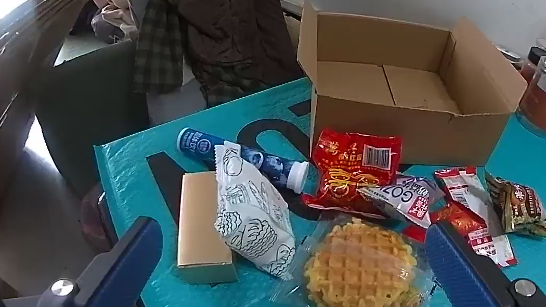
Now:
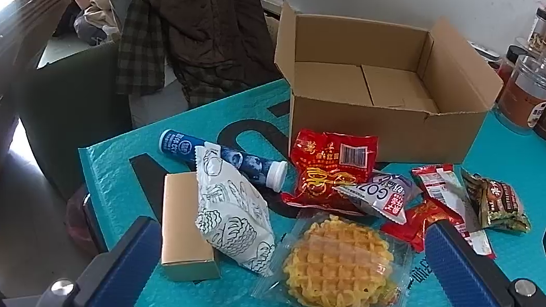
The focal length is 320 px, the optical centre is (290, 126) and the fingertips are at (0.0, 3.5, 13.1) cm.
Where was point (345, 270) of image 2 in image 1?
[368, 275]
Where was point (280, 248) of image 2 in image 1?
[300, 252]
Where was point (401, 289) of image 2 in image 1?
[424, 295]
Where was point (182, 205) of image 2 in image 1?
[201, 206]
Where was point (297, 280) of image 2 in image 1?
[317, 285]
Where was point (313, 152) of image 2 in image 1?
[335, 153]
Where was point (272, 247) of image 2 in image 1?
[292, 250]
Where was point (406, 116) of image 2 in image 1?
[430, 117]
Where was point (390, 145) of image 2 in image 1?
[413, 147]
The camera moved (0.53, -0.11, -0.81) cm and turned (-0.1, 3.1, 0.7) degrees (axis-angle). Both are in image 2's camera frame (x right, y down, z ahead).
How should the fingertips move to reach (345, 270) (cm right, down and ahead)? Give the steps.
Same point in image 1: (368, 275)
Lens distortion: too large to triangulate
Depth ≈ 23.2 cm
Right of the camera ≈ 4.4 cm
Down from the camera ≈ 11.4 cm
Offset = (right, down, depth) − fingertips = (4.4, 11.4, 23.2) − (0.0, 3.5, 13.1) = (4.4, 7.9, 10.1) cm
Between the fingers? no
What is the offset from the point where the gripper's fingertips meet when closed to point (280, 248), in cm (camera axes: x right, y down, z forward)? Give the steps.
Same point in image 1: (300, 252)
Lens distortion: small
Without the rotation = (300, 252) rotated by (0.1, -3.1, -0.7) degrees = (284, 251)
Shift in x = 284 − 280 = 4 px, too small to triangulate
Depth ≈ 26.6 cm
Right of the camera ≈ -0.9 cm
Down from the camera ≈ 10.7 cm
Offset = (right, down, depth) − fingertips = (-0.9, 10.7, 26.6) − (0.0, 3.5, 13.1) = (-0.9, 7.2, 13.5) cm
Between the fingers? no
